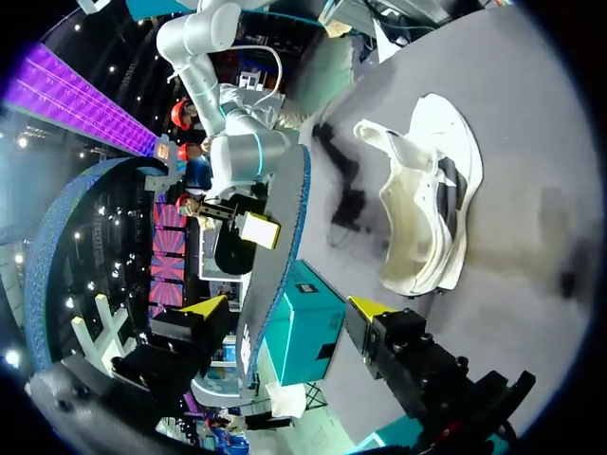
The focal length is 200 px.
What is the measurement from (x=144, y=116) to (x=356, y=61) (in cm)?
561.6

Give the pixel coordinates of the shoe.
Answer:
[422, 218]

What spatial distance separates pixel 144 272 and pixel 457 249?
7.61m

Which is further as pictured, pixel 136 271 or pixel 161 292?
pixel 161 292

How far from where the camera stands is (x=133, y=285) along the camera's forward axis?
15.497ft

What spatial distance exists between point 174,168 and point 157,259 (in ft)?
10.15

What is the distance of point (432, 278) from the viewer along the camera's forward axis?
19.3 centimetres

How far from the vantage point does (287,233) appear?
0.15 meters

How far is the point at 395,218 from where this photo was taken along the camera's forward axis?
0.793 ft

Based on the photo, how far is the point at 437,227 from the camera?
0.582 feet

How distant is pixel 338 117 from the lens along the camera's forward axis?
573 millimetres

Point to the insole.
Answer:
[280, 246]

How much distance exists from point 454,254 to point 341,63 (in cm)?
285.3

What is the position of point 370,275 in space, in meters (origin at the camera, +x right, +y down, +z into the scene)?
(0.156, 0.103, 0.400)

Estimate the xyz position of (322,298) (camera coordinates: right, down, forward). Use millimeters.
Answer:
(67, 183, 491)

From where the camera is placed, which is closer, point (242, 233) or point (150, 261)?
point (242, 233)

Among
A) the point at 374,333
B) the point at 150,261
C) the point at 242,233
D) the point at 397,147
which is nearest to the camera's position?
the point at 374,333

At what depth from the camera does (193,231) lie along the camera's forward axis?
235.35 inches

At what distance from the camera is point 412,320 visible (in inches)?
2.66
